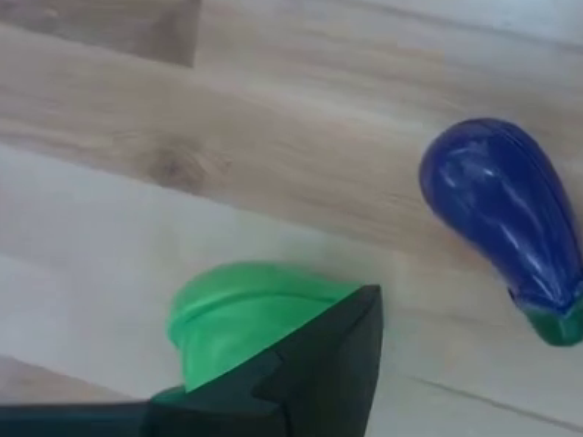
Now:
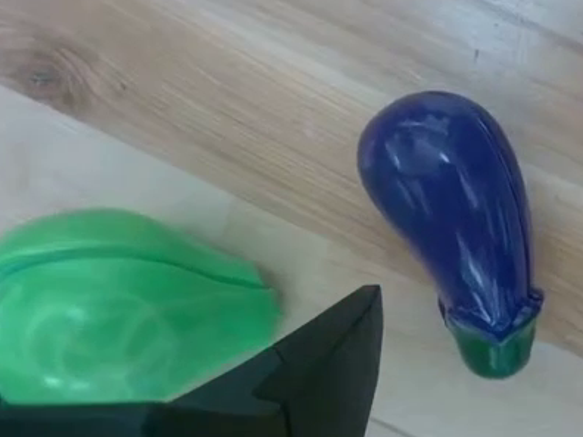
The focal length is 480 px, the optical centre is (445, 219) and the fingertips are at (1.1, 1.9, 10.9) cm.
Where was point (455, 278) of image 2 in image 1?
[517, 268]
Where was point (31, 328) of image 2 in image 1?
[210, 361]
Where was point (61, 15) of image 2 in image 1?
[172, 117]
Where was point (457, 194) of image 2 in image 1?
[504, 200]
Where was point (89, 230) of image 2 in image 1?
[228, 281]
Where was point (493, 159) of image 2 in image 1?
[529, 166]
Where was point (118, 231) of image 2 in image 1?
[249, 278]
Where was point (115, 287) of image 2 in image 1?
[259, 321]
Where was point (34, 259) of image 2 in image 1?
[199, 311]
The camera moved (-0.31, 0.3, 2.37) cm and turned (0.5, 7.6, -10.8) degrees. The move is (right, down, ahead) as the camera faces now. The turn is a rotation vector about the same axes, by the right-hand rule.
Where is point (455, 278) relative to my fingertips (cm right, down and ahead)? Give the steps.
Same point in image 1: (517, 268)
Lens distortion: small
With the camera's turn undone = (517, 268) rotated by (-0.5, -7.6, 10.8) degrees = (442, 278)
Parallax in x = 442 - 455 = -13 px
Pixels from centre = 442 - 445 = -3 px
Depth = (focal length * move right - pixels from centre * move ahead) / parallax = (480 * (-0.31) - (-3) * 2.37) / (-13) = (-148.8 - (-7.11)) / (-13) = -141.69 / (-13) = 10.9 cm
Right of the camera = (x - centre x) * depth / focal length = (455 - 445) * 10.9 / 480 = 0.2 cm
Down from the camera = (y - centre y) * depth / focal length = (278 - 219) * 10.9 / 480 = 1.3 cm
Offset = (right, down, depth) - fingertips = (0.2, 1.3, 10.9) - (1.1, 1.9, 10.9) = (-0.9, -0.6, 0.0) cm
Would the fingertips close on that exact spot? yes
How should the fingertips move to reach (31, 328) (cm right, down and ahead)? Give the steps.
Same point in image 1: (210, 361)
Lens distortion: small
With the camera's turn undone = (210, 361) rotated by (-0.5, -7.6, 10.8) degrees = (99, 321)
Parallax in x = 99 - 31 = 68 px
Pixels from centre = 99 - 445 = -346 px
Depth = (focal length * move right - pixels from centre * move ahead) / parallax = (480 * (-0.31) - (-346) * 2.37) / 68 = (-148.8 - (-820.02)) / 68 = 671.22 / 68 = 9.9 cm
Right of the camera = (x - centre x) * depth / focal length = (31 - 445) * 9.9 / 480 = -8.5 cm
Down from the camera = (y - centre y) * depth / focal length = (328 - 219) * 9.9 / 480 = 2.2 cm
Offset = (right, down, depth) - fingertips = (-8.5, 2.2, 9.9) - (1.1, 1.9, 10.9) = (-9.6, 0.3, -1.0) cm
Would the fingertips close on that exact spot? no
